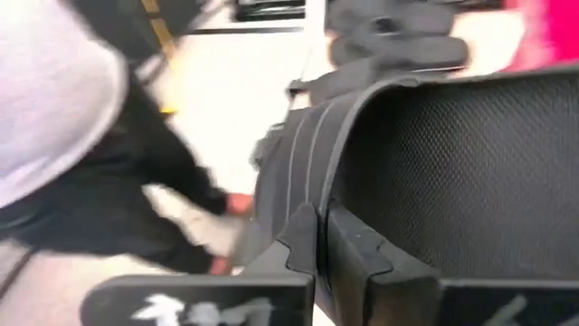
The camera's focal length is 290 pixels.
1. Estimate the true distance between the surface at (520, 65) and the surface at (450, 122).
18.9 in.
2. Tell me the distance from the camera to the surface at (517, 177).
6.3 in.
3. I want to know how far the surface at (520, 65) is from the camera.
19.6 in.
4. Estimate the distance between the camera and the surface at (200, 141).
69.2 in.
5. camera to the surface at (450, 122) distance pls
6.3 in.
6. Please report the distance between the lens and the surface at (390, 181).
6.8 in.
